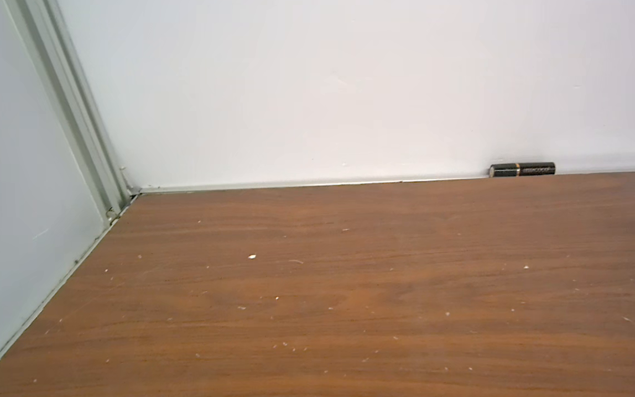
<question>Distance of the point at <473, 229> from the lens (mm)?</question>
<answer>364</answer>
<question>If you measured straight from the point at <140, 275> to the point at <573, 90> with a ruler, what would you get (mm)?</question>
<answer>505</answer>
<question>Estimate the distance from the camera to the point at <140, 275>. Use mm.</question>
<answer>342</answer>
